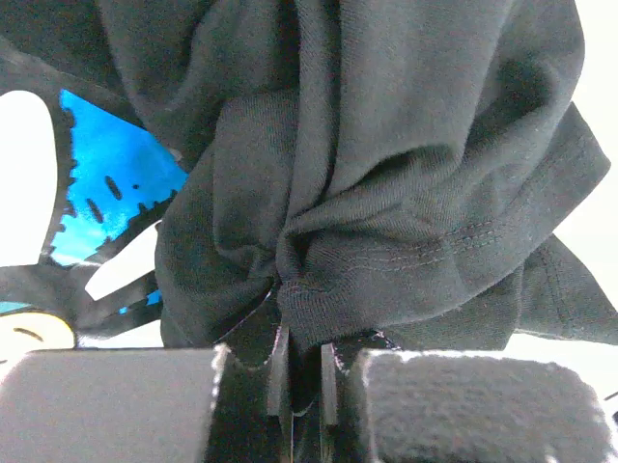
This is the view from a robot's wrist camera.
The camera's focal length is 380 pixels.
how far apart the surface at (443, 15) and the surface at (14, 163)
Round it. Answer: 0.14 metres
how far apart the surface at (359, 150) and the surface at (225, 232)
Round it. Answer: 0.05 metres
how far apart the surface at (96, 190) and the surface at (401, 313)
Round it. Answer: 0.12 metres
Which is the closer of the two, the surface at (443, 15) or the surface at (225, 232)? Answer: the surface at (443, 15)
Which object has the greater depth, the surface at (359, 150) or the surface at (96, 190)? Answer: the surface at (96, 190)
checking depth order, the surface at (401, 313) or the surface at (14, 163) nearer the camera? Answer: the surface at (401, 313)
How far does the surface at (44, 195) lie from the point of view of this shot? Round it. Answer: 0.14 metres
